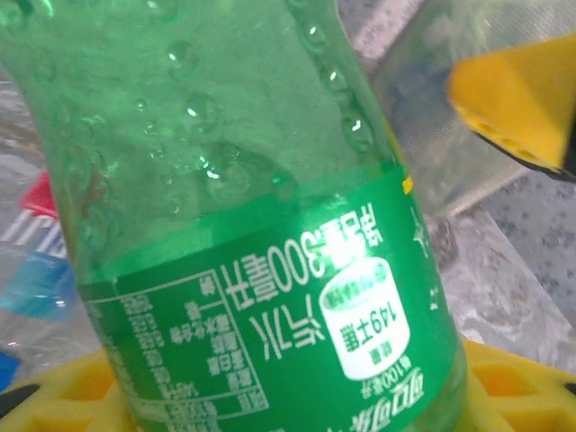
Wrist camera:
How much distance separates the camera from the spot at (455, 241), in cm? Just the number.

48.9

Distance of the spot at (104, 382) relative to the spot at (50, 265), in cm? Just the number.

14.6

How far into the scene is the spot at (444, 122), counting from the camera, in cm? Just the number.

35.7

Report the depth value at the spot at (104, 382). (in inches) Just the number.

2.8

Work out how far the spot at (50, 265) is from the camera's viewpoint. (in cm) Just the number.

18.5

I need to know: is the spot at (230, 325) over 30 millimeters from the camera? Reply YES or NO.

YES

